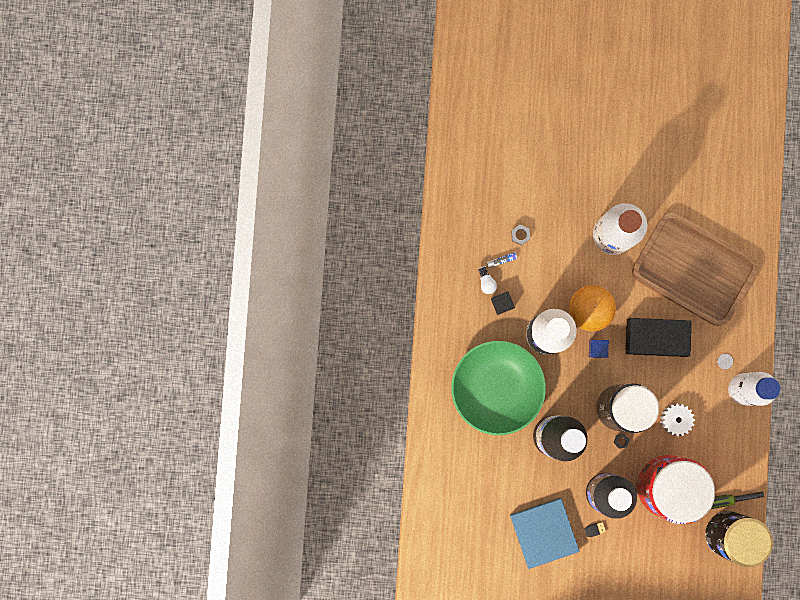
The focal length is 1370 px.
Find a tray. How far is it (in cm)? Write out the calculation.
Pixel: (695, 269)
Endpoints: (647, 241), (742, 296)
Size in the image = √((742 - 647)² + (296 - 241)²) = 110 px
Physical size ≈ 15.8 cm
Distance = focal length · physical size / size in the image = 1370 · 15.8 / 110 = 196.8 cm
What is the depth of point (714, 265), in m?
1.989
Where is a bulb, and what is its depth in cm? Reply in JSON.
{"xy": [487, 281], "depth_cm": 196.9}
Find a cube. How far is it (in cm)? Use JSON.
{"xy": [502, 303], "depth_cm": 196.2}
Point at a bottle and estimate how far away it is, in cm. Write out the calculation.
Pixel: (620, 229)
Endpoints: (604, 214), (635, 244)
Size in the image = √((635 - 604)² + (244 - 214)²) = 43 px
Physical size ≈ 5.9 cm
Distance = focal length · physical size / size in the image = 1370 · 5.9 / 43 = 188.0 cm
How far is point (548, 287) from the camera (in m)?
1.990
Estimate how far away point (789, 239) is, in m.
2.874
